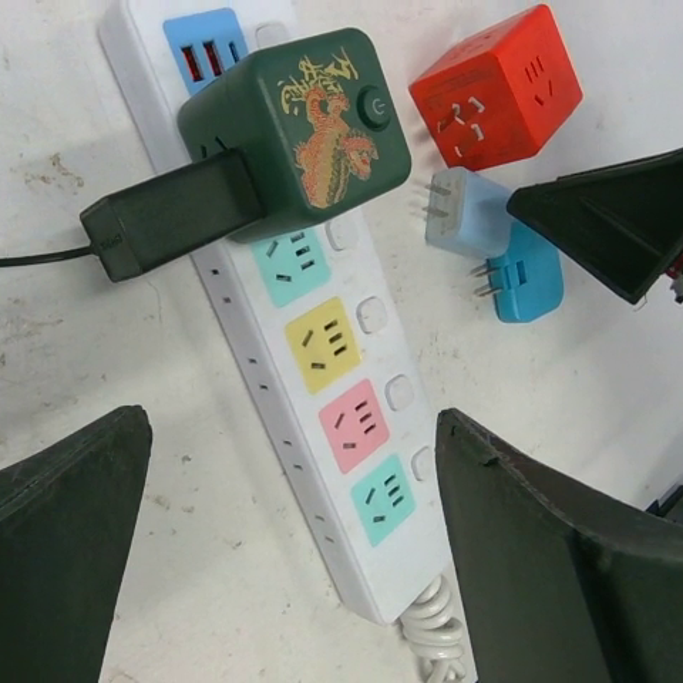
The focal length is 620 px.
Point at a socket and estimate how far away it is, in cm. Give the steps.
Position in the image: (339, 357)
Edge pixels: (310, 311), (338, 379)
Size in the image = √((338 - 310)² + (379 - 311)²) = 74 px
True size ≈ 3.4 cm
Distance from the camera = focal length · true size / size in the image = 620 · 3.4 / 74 = 28.5 cm
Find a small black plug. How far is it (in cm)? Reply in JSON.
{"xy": [171, 216], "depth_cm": 19.1}
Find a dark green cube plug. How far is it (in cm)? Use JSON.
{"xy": [295, 131], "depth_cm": 19.2}
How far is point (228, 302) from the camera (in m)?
0.263
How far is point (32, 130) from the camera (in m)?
0.230
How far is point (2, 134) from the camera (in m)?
0.224
